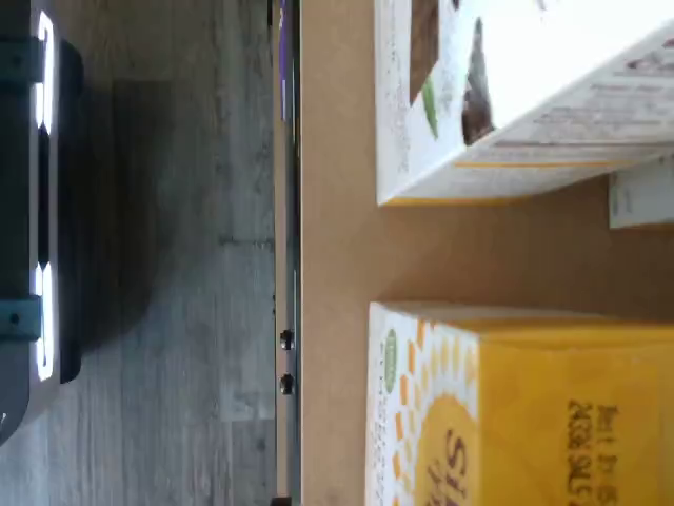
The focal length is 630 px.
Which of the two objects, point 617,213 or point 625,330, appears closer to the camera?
point 625,330

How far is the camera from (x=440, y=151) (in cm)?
15.2

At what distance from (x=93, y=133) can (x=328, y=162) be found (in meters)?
0.797

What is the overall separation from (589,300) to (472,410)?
0.157 meters

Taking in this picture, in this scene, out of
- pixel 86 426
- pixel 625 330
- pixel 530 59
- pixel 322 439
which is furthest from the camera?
pixel 86 426

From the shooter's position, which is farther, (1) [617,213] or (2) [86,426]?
(2) [86,426]

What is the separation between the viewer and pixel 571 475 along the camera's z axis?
0.111 metres

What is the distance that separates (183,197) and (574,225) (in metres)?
0.778

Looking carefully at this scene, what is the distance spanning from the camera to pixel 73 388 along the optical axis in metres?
0.925

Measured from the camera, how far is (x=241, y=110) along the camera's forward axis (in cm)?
96.6

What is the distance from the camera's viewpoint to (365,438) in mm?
241

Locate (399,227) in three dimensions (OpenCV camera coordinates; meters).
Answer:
(0.021, -0.014, 0.246)

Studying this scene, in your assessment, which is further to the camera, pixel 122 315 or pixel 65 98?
pixel 122 315

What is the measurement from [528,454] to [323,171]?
0.154 meters

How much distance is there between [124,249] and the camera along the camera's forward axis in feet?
3.080

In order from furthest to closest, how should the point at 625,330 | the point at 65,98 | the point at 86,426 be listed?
the point at 86,426, the point at 65,98, the point at 625,330

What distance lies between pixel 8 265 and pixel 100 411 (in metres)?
0.392

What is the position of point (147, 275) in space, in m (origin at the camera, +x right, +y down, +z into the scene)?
(-0.293, 0.016, 0.942)

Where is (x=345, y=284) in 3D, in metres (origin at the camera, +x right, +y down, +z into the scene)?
(0.000, 0.008, 0.243)

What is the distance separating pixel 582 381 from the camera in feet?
0.368

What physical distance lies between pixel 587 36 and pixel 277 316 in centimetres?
83.0

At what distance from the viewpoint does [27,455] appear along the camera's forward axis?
915 millimetres

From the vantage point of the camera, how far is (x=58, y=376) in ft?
2.307
